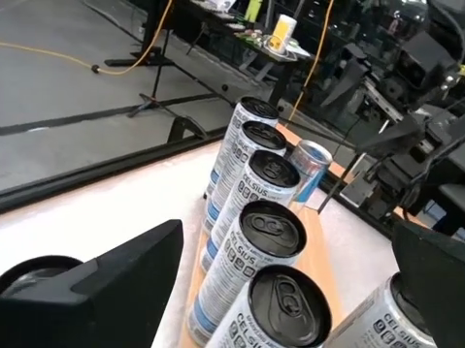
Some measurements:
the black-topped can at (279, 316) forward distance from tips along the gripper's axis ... 2 inches.
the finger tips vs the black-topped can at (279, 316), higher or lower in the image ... Higher.
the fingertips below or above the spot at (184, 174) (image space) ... Below.
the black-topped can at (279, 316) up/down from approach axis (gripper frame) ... Down by 3 inches.
